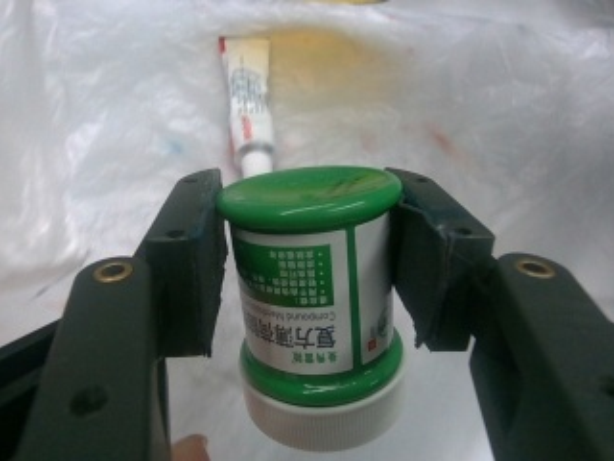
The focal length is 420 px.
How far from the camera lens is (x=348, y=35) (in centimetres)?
29.2

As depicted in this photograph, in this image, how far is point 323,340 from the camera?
89mm

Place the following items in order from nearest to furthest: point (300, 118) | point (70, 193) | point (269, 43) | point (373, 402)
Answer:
1. point (373, 402)
2. point (70, 193)
3. point (300, 118)
4. point (269, 43)

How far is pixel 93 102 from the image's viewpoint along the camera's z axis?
0.724ft

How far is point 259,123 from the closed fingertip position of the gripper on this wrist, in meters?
0.118

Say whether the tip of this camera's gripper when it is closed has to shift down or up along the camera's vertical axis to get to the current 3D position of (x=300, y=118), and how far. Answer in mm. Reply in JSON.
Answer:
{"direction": "up", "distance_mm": 59}

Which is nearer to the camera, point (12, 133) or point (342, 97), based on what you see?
point (12, 133)

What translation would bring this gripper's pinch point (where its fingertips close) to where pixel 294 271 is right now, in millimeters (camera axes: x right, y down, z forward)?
(0, 13, -25)

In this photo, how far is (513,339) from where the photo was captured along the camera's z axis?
0.065 metres

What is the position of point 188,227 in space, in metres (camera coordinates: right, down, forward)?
(-0.023, -0.001, 0.080)

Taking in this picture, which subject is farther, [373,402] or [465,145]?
[465,145]

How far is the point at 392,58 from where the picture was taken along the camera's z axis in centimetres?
28.4

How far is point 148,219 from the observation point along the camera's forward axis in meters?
0.186

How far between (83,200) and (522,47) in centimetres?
30.9

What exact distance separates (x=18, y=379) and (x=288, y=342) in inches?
1.98

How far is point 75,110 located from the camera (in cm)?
21.5

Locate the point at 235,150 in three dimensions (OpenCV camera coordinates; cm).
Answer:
(-3.6, -4.0, 20.7)

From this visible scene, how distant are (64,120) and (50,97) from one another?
0.021 m

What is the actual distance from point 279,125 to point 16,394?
192mm

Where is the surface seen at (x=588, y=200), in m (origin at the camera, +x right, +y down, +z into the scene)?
(0.153, -0.016, 0.236)

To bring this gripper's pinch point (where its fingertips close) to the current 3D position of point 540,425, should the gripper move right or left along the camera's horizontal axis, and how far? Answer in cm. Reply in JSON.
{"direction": "right", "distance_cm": 3.3}

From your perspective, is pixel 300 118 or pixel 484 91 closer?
pixel 300 118

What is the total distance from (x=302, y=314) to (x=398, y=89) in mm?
217

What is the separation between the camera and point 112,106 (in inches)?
8.71

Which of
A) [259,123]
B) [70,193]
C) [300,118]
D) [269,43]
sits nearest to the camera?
[70,193]

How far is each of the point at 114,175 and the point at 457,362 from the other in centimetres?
17.6

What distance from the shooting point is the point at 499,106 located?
270mm
